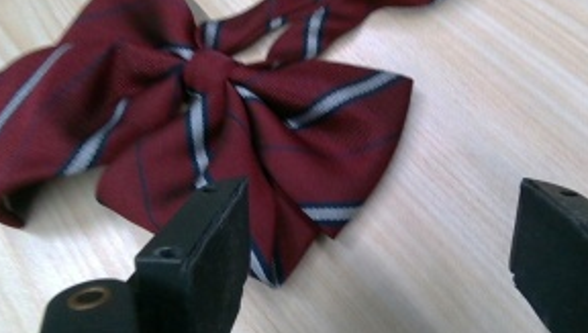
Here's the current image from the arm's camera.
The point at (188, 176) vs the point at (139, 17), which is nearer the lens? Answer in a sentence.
Checking the point at (188, 176) against the point at (139, 17), the one with less depth is the point at (188, 176).
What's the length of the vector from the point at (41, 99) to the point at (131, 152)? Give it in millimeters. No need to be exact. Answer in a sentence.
In the real scene, the point at (41, 99) and the point at (131, 152) are separated by 32 mm, point to point.
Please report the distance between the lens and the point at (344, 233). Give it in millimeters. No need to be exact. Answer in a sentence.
The distance from the camera to the point at (344, 233) is 139 mm.
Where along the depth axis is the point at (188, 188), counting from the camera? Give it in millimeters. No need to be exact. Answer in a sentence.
From the lens, the point at (188, 188) is about 146 mm away.
